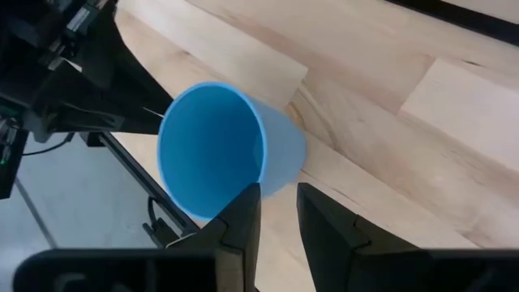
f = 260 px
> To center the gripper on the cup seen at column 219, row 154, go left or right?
left
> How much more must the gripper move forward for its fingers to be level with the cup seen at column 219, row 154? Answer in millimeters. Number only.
87
